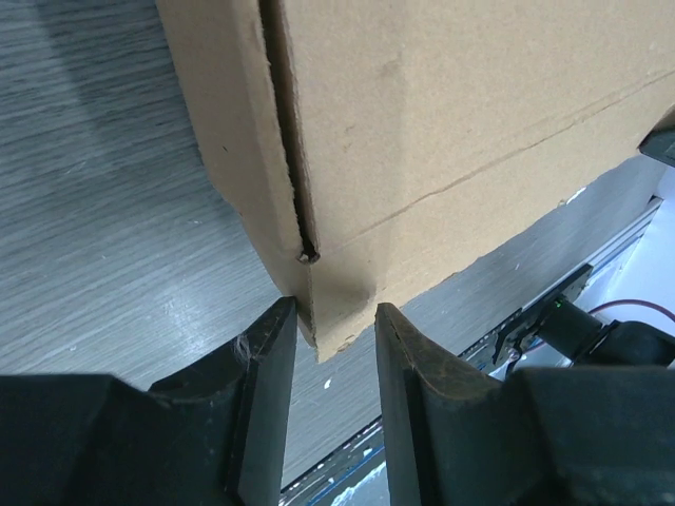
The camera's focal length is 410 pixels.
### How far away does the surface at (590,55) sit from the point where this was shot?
15.2cm

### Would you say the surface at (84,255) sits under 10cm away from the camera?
nope

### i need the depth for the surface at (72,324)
15.5cm

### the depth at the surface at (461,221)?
15.8cm

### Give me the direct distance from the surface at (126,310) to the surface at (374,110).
12.8cm

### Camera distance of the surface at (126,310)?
16.7cm

